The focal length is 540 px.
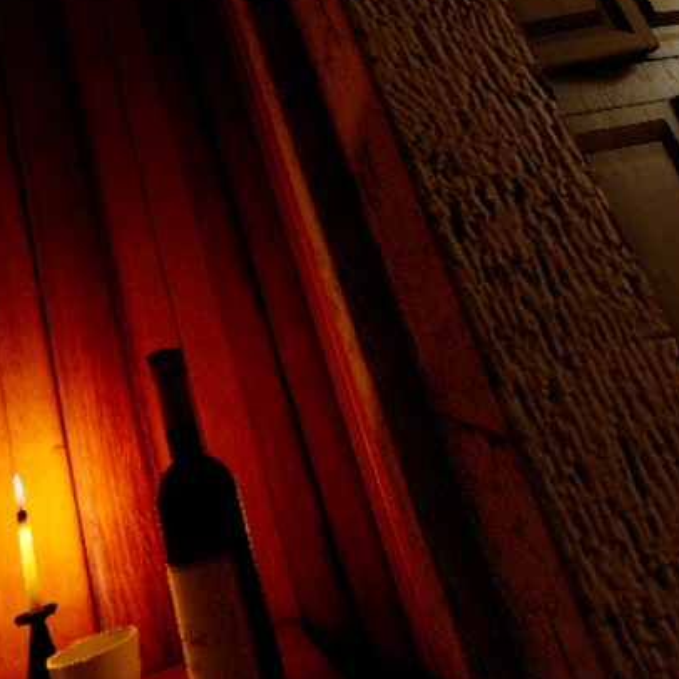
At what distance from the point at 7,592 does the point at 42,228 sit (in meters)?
0.72

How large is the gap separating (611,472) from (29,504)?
3.15 ft

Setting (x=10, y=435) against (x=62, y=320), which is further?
(x=62, y=320)

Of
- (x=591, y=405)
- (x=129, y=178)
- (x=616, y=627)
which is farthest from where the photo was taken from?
(x=129, y=178)

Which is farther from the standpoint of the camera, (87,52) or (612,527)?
(87,52)

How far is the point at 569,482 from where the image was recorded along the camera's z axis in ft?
1.75

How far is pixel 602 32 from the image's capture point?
0.94m

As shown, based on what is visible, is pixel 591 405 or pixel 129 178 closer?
pixel 591 405

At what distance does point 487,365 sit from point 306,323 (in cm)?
72

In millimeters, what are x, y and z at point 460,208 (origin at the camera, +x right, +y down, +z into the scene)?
(125, -141, 576)

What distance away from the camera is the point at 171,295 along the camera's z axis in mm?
1144

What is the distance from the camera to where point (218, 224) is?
3.99 ft

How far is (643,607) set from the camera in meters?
0.52

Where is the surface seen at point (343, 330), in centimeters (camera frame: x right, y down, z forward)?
(0, -1, 71)

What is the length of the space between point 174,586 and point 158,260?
2.39 feet

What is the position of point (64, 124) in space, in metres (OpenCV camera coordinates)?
(-0.65, -0.51, 1.17)

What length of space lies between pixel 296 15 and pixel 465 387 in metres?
0.56

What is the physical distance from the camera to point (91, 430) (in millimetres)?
1035

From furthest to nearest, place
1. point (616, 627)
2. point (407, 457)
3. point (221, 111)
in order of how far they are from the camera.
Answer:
point (221, 111) > point (407, 457) > point (616, 627)

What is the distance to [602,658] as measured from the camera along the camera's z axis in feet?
1.64

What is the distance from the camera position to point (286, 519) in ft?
3.63

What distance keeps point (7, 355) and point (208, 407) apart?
42 centimetres

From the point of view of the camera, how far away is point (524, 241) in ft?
1.93
